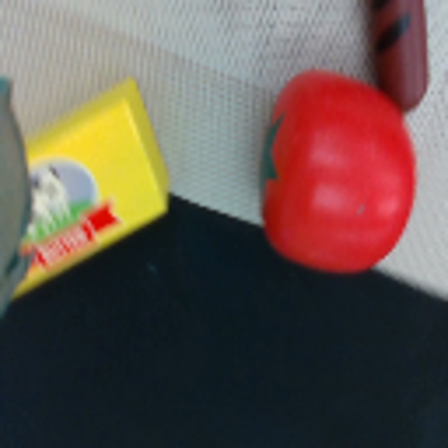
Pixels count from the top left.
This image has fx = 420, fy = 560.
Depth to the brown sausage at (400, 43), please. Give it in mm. 156 mm
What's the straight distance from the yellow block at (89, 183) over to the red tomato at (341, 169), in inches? 3.7 in
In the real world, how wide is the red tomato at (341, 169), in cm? 5.1 cm
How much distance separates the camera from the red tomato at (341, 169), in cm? 14.5 cm
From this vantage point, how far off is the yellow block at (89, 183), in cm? 16.6 cm
